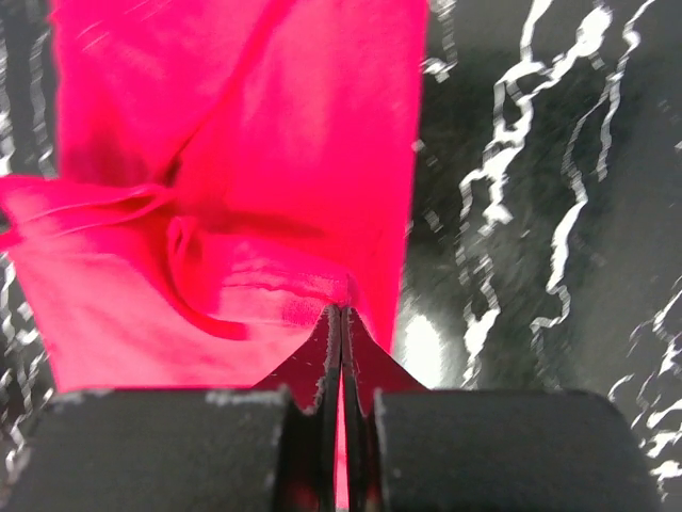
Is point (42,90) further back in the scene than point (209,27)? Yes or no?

yes

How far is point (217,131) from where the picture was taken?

23.2 centimeters

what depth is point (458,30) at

20.7 centimeters

